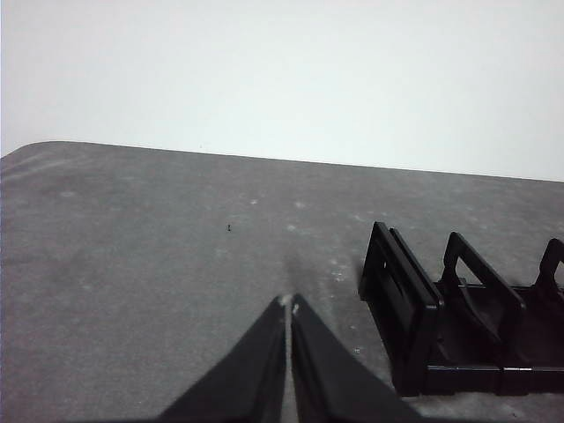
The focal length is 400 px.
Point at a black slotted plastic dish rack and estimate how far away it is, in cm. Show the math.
Pixel: (456, 335)
Endpoints: (461, 235), (461, 390)
Size in pixels = 390 − 235 = 155 px
Actual size ≈ 12.2 cm
Depth = focal length × actual size ÷ size in pixels = 400 × 12.2 ÷ 155 = 31.5 cm
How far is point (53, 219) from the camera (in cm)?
45.4
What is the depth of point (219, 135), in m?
0.707
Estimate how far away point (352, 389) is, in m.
0.074
